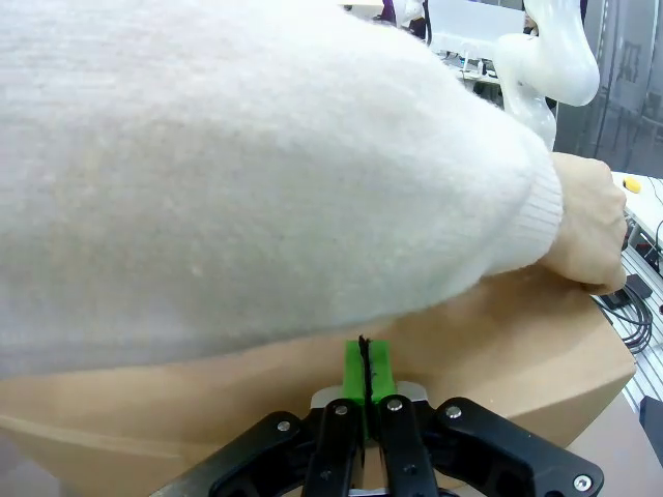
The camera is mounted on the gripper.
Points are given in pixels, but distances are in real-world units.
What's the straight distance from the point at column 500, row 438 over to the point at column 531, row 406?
8.5 centimeters.
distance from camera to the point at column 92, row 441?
12.3 centimeters.
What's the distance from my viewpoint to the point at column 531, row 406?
14.7 centimeters.
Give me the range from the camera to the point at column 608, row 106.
249.7 centimeters.
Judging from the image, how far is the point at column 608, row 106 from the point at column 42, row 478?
384.3 centimeters.
